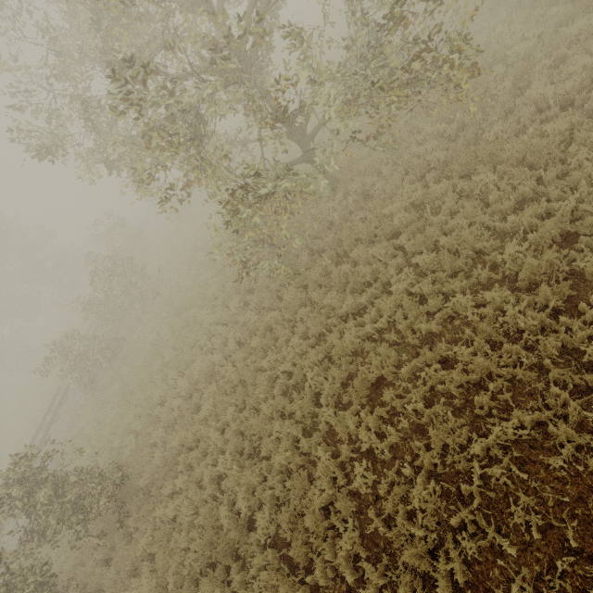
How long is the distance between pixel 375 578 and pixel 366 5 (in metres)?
32.8

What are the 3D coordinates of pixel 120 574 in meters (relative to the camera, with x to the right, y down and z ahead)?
(-4.76, 7.52, 8.03)

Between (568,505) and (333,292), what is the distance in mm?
5887

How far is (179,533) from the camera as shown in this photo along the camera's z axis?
7820mm

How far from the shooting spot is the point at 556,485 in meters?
4.21

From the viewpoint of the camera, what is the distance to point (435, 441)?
5027 millimetres

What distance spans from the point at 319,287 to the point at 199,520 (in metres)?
6.80

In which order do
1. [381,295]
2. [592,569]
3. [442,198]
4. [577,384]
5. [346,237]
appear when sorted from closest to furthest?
[592,569]
[577,384]
[381,295]
[442,198]
[346,237]

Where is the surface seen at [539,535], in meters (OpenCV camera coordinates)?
(3.30, 3.24, 4.02)

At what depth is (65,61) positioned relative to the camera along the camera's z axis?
8.44m

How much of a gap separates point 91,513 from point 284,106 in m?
11.9

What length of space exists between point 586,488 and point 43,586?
11.6 m

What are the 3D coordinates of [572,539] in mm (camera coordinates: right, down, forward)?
(3534, 3118, 3801)

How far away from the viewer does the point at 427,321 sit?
6680mm

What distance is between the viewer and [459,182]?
26.3 ft

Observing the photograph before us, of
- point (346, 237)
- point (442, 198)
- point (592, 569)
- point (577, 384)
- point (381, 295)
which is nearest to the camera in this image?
point (592, 569)

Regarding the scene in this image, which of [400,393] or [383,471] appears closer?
[383,471]

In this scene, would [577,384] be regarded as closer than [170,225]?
Yes

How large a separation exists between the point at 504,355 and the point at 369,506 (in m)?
3.65

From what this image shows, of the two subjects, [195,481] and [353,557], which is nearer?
[353,557]

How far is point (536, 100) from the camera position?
25.2 ft

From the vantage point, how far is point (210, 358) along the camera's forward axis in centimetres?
1056

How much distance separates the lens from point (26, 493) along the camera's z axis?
24.0 ft
